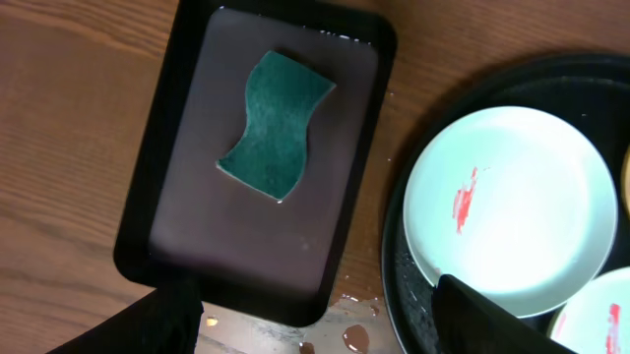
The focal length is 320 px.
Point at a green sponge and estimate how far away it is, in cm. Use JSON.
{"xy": [287, 88], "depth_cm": 27.3}
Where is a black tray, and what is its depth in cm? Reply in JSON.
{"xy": [574, 87], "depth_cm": 29.4}
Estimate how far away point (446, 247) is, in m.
0.30
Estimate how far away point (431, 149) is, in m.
0.28
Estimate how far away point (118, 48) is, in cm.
31.1
